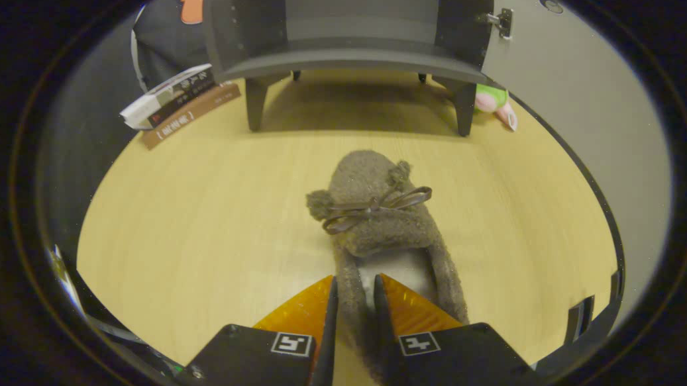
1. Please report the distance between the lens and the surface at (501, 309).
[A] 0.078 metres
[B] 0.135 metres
B
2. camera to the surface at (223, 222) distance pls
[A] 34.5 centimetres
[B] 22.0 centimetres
B
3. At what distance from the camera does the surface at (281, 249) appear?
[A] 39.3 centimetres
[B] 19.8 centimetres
B
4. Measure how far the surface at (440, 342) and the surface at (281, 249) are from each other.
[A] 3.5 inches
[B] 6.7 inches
B
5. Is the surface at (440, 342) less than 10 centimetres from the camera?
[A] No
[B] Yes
B
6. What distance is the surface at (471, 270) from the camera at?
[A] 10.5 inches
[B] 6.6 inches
B
